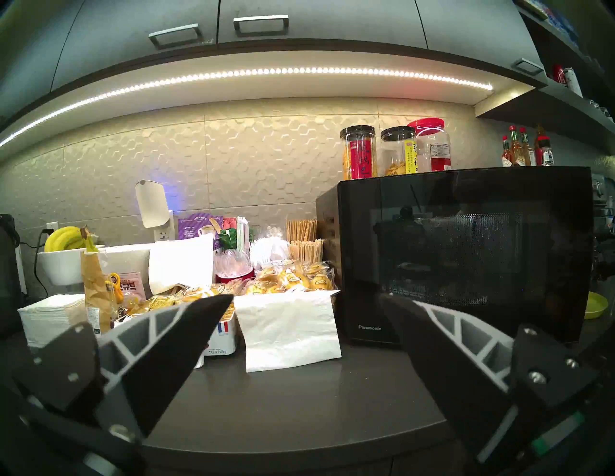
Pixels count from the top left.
| the surface at (x=494, y=43) depth value (centimetres) | 46 |
| lens-to-surface at (x=133, y=116) distance (centimetres) | 72 |
| depth reading for the surface at (x=205, y=107) (centimetres) | 74 |
| the surface at (x=313, y=336) observed depth (centimetres) | 39 |
| the surface at (x=285, y=59) distance from lens (centimetres) | 51 |
| real distance the surface at (x=313, y=336) to the surface at (x=494, y=43) (centimetres) | 85 |
